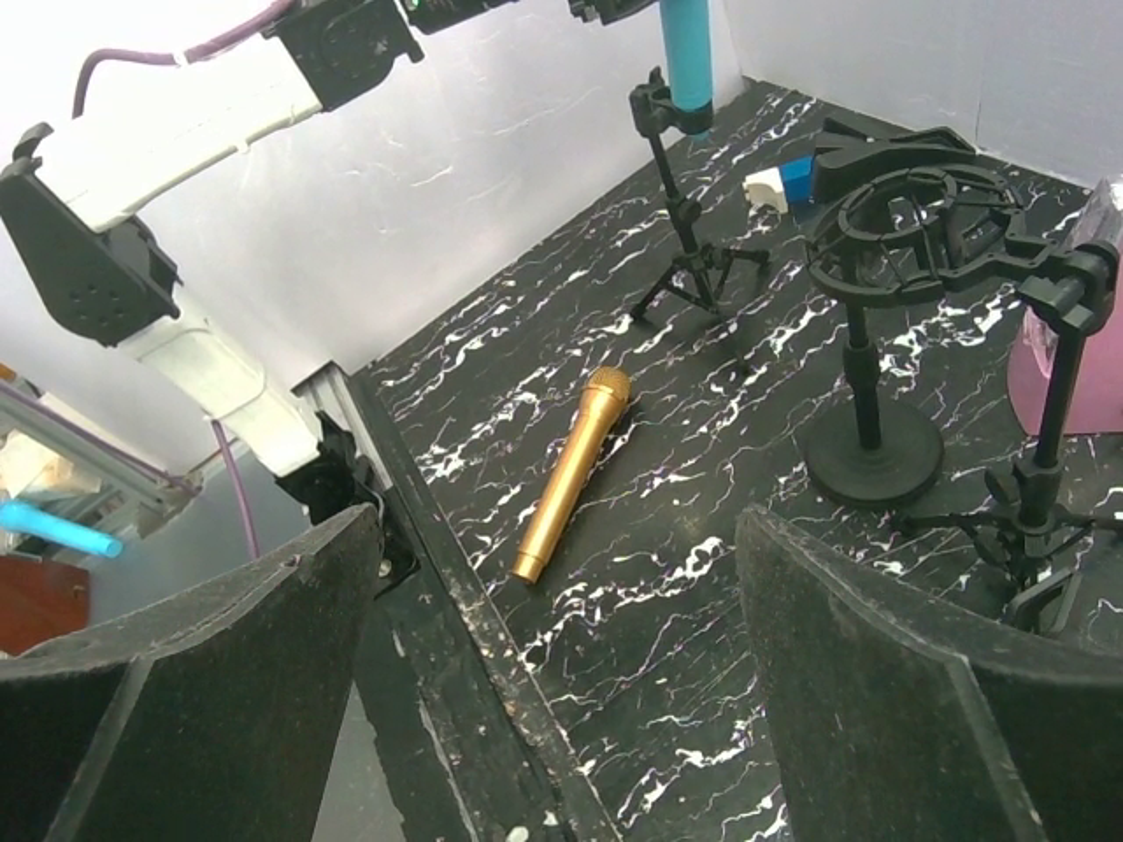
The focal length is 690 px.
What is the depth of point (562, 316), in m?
0.86
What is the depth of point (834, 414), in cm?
61.0
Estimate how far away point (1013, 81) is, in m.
0.67
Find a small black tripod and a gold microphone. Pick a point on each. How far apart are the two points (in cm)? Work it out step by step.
Small black tripod: at (657, 114), depth: about 54.4 cm
Gold microphone: at (606, 395), depth: about 69.6 cm
Offset across the image: about 21.8 cm
Depth offset = 69.6 - 54.4 = 15.2 cm
Distance = sqrt(offset across the image^2 + depth offset^2) = sqrt(21.8^2 + 15.2^2) = 26.6 cm
